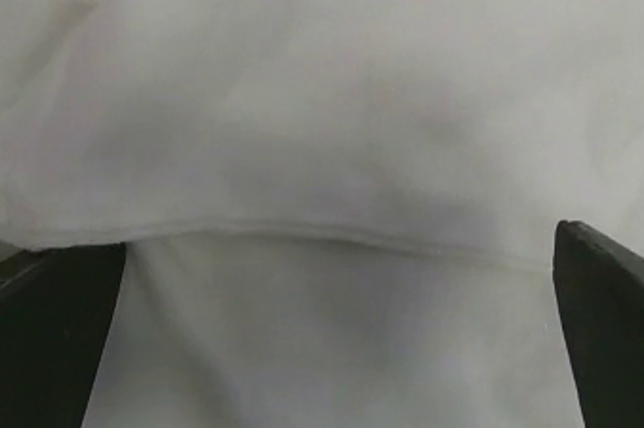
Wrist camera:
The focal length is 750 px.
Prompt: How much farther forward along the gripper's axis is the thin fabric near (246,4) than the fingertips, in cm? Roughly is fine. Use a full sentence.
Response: Projected onto the approach axis, the distance from the fingertips to the thin fabric near (246,4) comes to 4 cm.

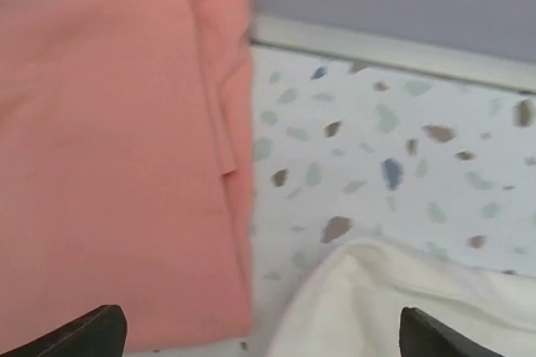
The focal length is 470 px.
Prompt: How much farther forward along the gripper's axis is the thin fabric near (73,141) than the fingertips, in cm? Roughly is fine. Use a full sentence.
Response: Projected onto the approach axis, the distance from the fingertips to the thin fabric near (73,141) comes to 15 cm.

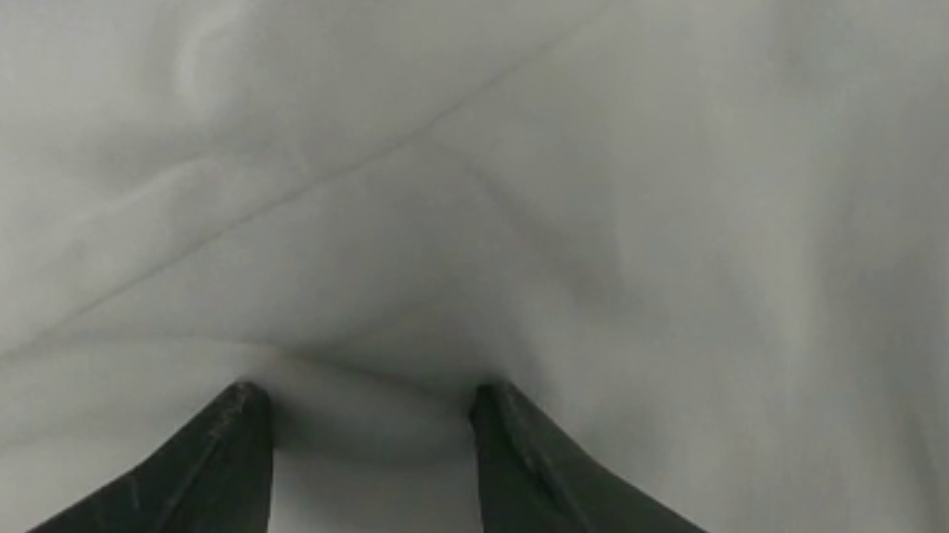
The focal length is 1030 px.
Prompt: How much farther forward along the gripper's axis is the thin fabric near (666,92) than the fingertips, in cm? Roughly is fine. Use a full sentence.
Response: Projected onto the approach axis, the distance from the fingertips to the thin fabric near (666,92) comes to 2 cm.

